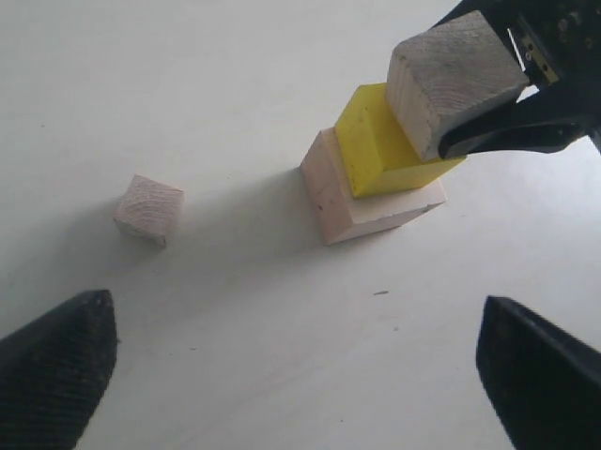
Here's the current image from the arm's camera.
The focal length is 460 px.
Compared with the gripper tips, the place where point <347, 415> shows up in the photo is lower.
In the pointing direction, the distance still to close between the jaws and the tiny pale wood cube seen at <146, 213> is 218 mm.
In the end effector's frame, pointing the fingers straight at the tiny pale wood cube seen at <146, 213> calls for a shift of 114 mm to the left and 55 mm down.
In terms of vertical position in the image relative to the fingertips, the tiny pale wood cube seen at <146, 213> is further up.
